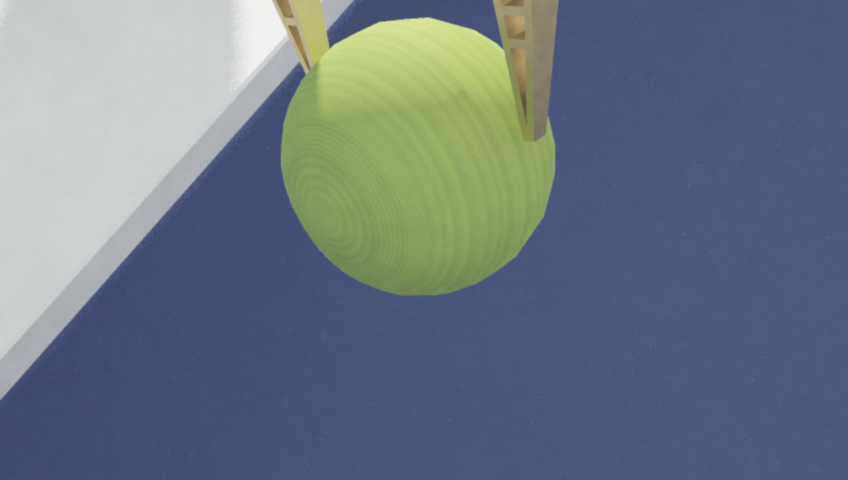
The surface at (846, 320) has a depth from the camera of 117.9cm.
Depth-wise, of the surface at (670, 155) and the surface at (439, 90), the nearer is the surface at (439, 90).
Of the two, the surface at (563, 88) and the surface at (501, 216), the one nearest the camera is the surface at (501, 216).
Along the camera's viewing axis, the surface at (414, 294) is 29.5cm out.
